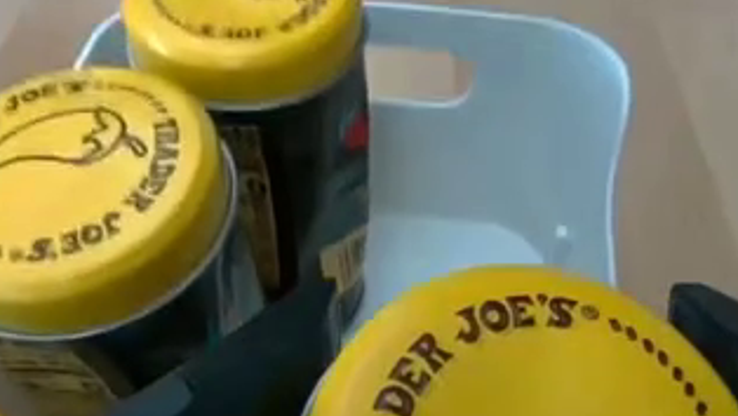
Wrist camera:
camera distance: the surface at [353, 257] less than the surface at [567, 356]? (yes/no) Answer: No
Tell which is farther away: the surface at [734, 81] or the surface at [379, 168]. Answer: The surface at [734, 81]
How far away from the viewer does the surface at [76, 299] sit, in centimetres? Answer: 11.3 centimetres
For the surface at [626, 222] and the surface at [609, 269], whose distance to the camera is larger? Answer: The surface at [626, 222]
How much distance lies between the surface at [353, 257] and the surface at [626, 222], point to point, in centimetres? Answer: 10.8 centimetres
